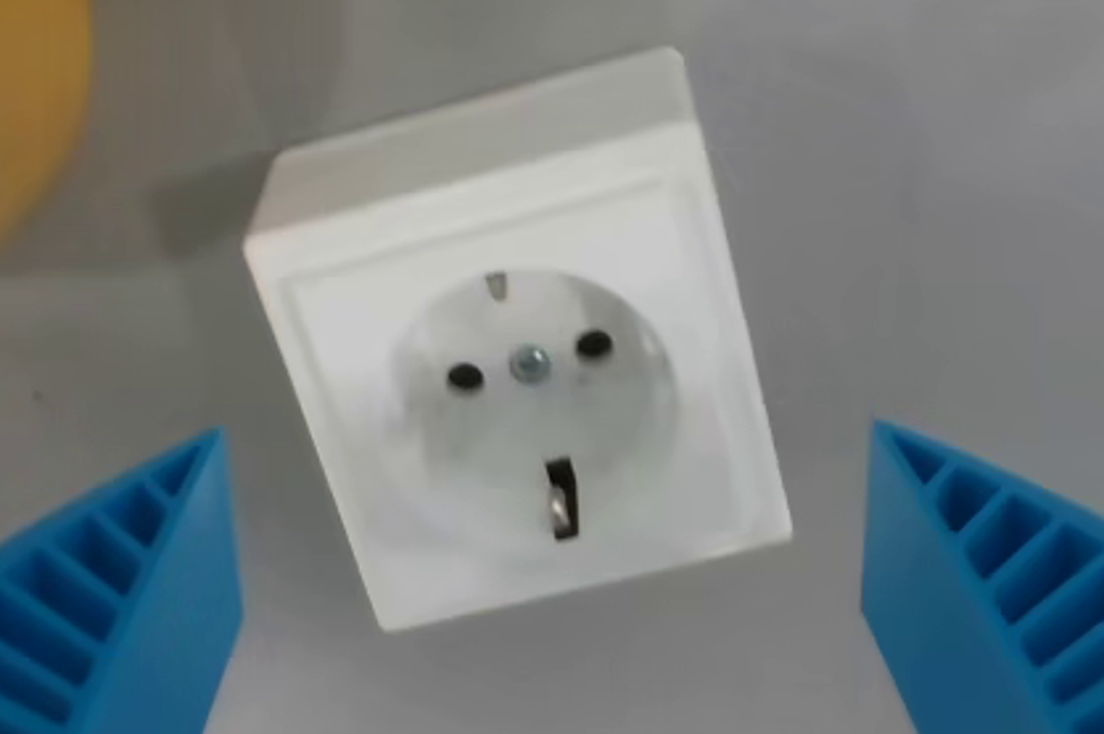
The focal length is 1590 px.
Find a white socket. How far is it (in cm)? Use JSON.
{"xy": [497, 281], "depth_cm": 21.0}
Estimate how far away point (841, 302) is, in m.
0.26
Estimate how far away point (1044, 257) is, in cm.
25.4
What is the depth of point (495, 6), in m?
0.24
